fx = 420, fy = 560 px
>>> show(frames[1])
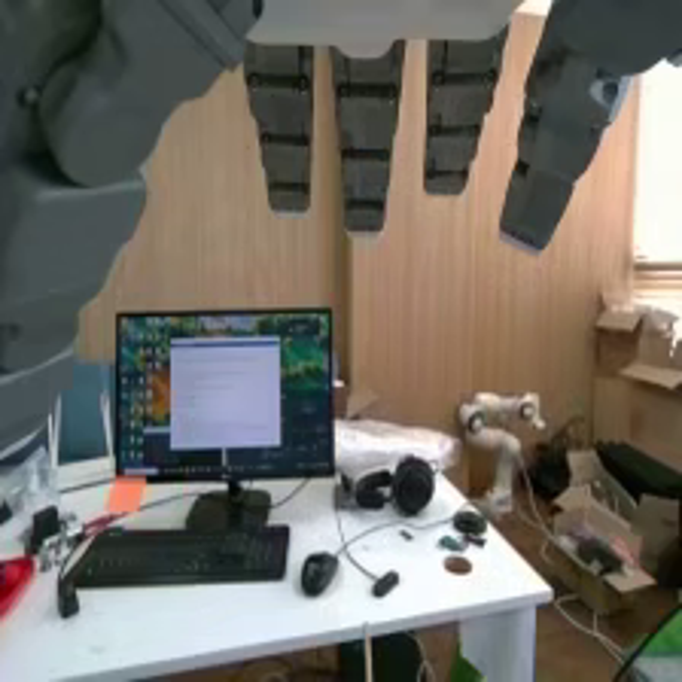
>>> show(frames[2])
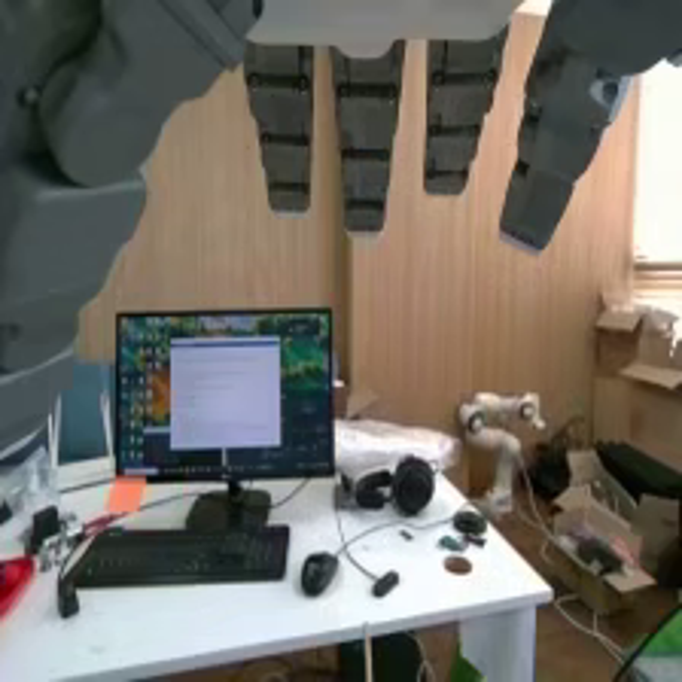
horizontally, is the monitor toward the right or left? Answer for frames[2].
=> left
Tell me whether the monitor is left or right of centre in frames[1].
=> left
